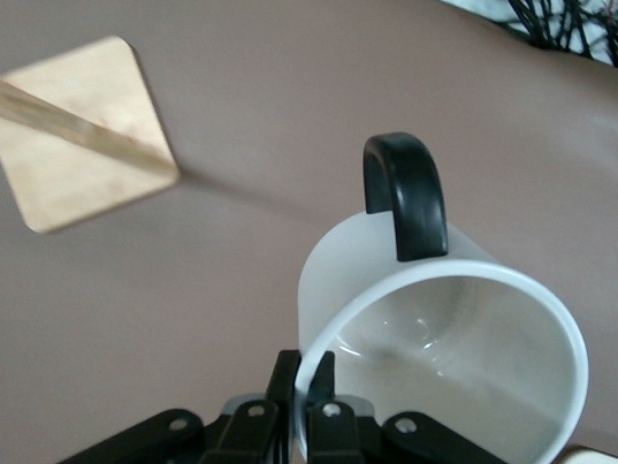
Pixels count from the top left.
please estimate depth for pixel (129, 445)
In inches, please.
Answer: 4.2 in
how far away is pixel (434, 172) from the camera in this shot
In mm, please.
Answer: 144 mm
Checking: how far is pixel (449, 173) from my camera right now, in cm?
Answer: 47.8 cm
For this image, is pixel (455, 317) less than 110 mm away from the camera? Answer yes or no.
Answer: no
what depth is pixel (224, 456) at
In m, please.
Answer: 0.094 m
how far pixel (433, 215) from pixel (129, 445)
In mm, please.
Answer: 103 mm
